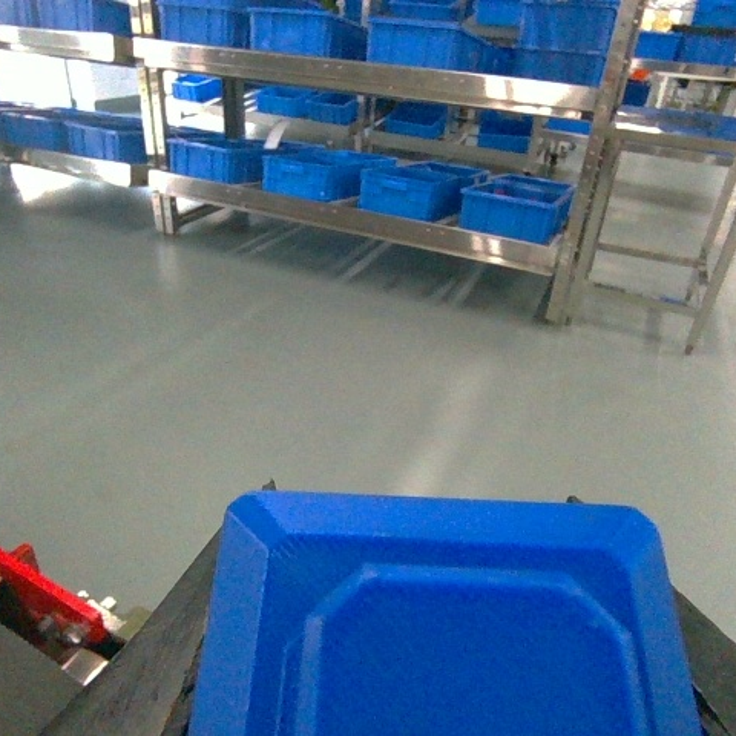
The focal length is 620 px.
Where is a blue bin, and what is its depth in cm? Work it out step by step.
Location: (370, 614)
Opposite edges: (209, 614), (675, 614)
Apparent span = 675 − 209 = 466 px
Physical span ≈ 4.9 cm
Depth = focal length × physical span / apparent span = 620 × 4.9 / 466 = 6.5 cm
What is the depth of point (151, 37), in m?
2.640
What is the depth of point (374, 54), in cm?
228.2
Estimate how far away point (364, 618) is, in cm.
6.2
